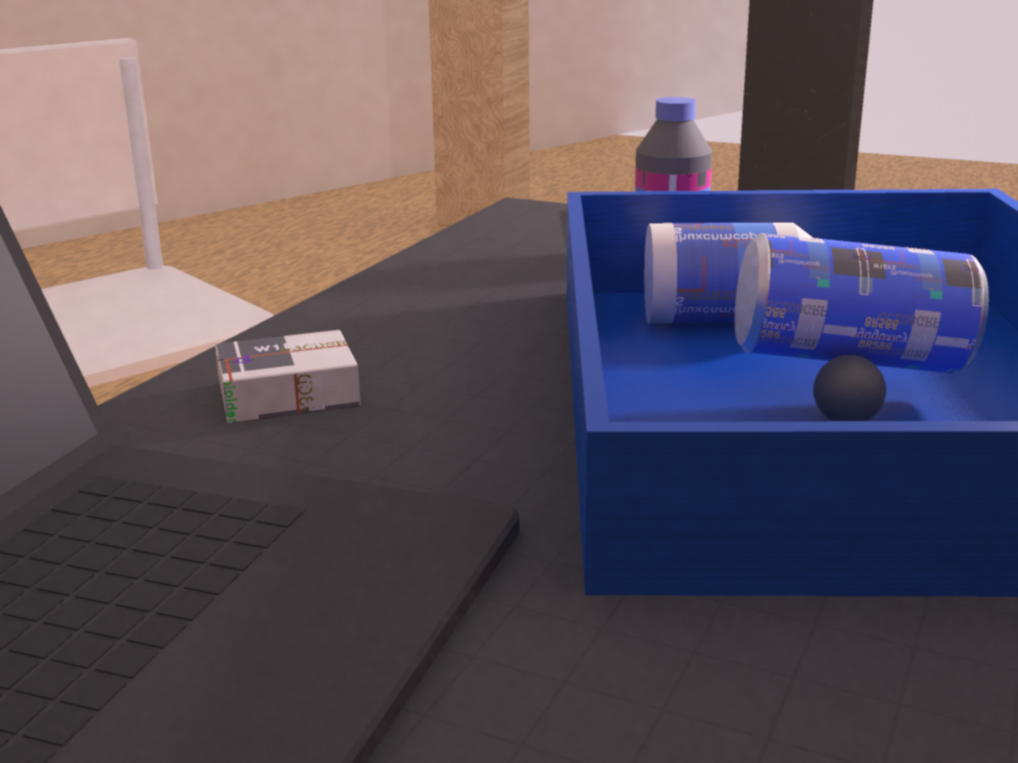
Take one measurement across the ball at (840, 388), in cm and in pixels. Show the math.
True size: about 3.7 cm
Opposite edges: (813, 388), (886, 388)
Apparent size = 886 - 813 = 73 px
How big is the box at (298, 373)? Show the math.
True size: about 7.6 cm
Opposite edges: (220, 383), (357, 367)
Apparent size = sqrt((357 - 220)^2 + (383 - 367)^2) = 138 px
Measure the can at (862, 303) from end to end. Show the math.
True size: about 13.1 cm
Opposite edges: (736, 290), (987, 316)
Apparent size = sqrt((987 - 736)^2 + (316 - 290)^2) = 252 px
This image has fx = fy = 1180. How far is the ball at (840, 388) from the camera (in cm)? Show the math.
Depth = focal length * true size / apparent size = 1180 * 3.7 / 73 = 59.8 cm
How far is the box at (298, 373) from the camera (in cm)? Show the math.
Depth = focal length * true size / apparent size = 1180 * 7.6 / 138 = 65.0 cm
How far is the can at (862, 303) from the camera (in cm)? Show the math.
Depth = focal length * true size / apparent size = 1180 * 13.1 / 252 = 61.3 cm
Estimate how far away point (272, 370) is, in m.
0.656
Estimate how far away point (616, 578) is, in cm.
48.4
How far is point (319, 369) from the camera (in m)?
0.656
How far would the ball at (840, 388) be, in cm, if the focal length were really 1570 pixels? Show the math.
Depth = focal length * true size / apparent size = 1570 * 3.7 / 73 = 79.6 cm
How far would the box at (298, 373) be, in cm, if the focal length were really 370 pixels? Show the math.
Depth = focal length * true size / apparent size = 370 * 7.6 / 138 = 20.4 cm
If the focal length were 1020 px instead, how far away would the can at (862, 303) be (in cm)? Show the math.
Depth = focal length * true size / apparent size = 1020 * 13.1 / 252 = 53.0 cm
